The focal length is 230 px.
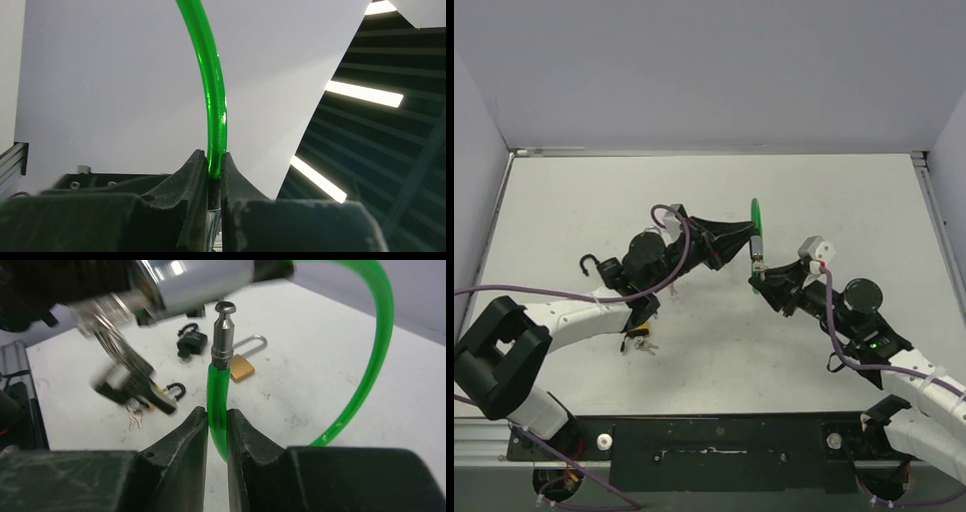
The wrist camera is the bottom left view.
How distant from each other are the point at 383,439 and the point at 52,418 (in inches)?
22.45

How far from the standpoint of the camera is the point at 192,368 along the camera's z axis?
0.48 meters

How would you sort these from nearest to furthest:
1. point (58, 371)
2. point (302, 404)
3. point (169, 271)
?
point (169, 271) → point (302, 404) → point (58, 371)

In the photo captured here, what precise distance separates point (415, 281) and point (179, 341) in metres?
0.50

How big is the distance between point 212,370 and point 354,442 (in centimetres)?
31.6

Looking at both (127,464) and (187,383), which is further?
(187,383)

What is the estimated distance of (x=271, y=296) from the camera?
631 mm

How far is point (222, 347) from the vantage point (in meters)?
0.11

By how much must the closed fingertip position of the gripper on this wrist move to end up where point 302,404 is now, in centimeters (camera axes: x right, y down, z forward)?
(14.2, 1.5, 24.3)

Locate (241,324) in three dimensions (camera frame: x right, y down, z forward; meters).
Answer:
(0.049, -0.151, 0.561)

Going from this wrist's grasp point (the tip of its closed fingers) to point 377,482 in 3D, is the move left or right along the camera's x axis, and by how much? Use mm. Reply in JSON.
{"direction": "right", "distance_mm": 25}

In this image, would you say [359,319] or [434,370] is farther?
[359,319]

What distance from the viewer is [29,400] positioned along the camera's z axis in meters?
0.46

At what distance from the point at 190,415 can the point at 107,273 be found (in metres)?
0.12

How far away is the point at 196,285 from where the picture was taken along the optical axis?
74mm

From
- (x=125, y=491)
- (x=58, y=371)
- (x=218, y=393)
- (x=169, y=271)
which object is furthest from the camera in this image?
(x=58, y=371)

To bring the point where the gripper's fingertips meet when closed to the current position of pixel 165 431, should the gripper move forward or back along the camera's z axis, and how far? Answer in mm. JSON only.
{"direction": "forward", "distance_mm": 236}

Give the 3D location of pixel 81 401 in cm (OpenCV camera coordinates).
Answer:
(-27.7, 3.3, 44.9)

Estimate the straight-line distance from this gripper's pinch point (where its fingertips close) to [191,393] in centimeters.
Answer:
29.0

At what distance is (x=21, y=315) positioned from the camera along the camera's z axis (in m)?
0.19

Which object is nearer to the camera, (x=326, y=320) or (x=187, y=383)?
(x=187, y=383)

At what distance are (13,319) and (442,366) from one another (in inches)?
24.65

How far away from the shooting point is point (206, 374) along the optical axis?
1.520 feet

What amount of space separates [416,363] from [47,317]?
1.877ft

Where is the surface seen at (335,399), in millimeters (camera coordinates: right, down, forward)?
(197, 25, 392)

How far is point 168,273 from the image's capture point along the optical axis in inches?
2.73

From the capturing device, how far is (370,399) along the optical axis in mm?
386
